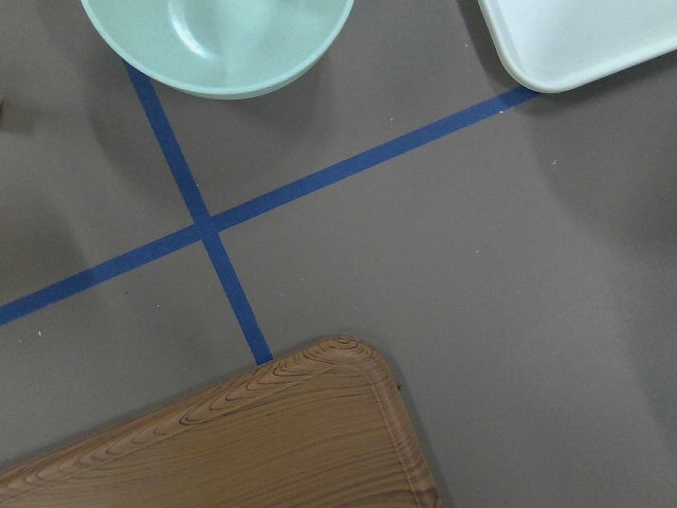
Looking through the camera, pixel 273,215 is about 286 millimetres away.
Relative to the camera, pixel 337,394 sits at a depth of 276 millimetres.
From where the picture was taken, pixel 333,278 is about 289 millimetres away.
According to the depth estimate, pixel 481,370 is 295 millimetres from the camera.
